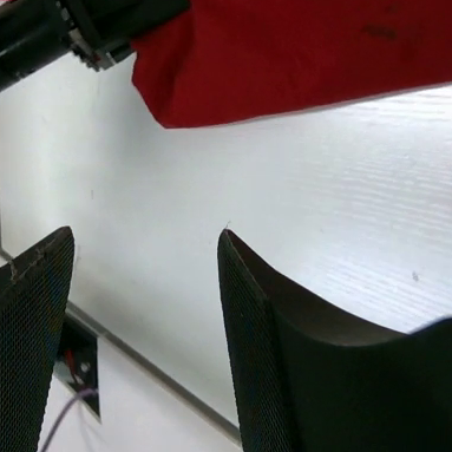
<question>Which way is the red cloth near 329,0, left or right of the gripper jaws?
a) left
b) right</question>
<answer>b</answer>
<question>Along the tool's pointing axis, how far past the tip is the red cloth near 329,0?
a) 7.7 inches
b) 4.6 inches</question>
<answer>a</answer>
